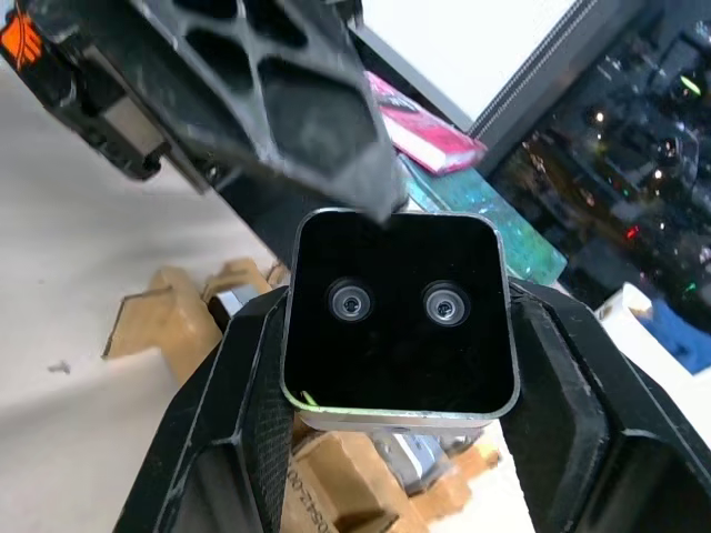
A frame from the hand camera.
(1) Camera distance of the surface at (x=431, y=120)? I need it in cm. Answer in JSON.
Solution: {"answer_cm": 60.6}
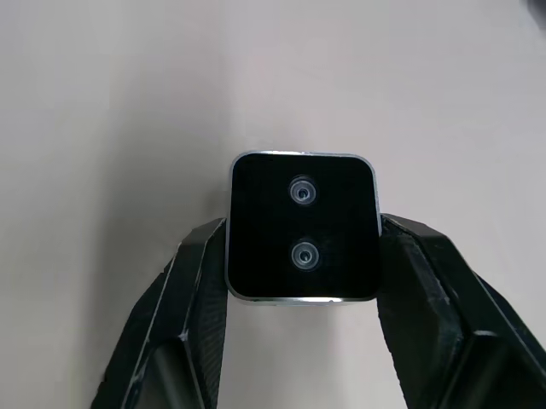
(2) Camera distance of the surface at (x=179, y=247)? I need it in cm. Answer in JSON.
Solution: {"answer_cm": 7.5}
